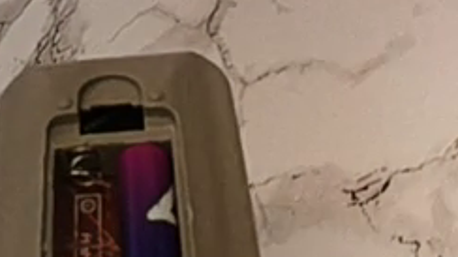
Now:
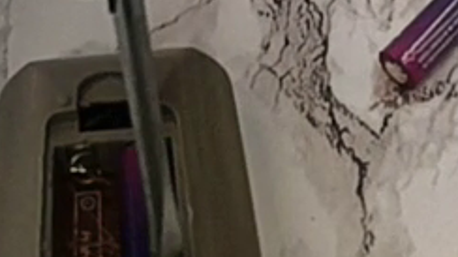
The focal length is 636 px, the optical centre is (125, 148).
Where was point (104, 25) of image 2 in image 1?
[348, 151]
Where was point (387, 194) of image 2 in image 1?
out of view
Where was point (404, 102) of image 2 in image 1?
out of view
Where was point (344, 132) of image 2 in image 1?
out of view
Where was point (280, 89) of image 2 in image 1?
out of view
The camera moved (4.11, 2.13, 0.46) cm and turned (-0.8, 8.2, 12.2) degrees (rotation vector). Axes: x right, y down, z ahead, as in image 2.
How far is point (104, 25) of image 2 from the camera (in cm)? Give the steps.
Match in image 1: (348, 151)
Lens distortion: too large to triangulate
Depth ≈ 17.1 cm
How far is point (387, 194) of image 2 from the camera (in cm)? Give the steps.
Match in image 1: out of view, so can't triangulate
Depth ≈ 11.3 cm
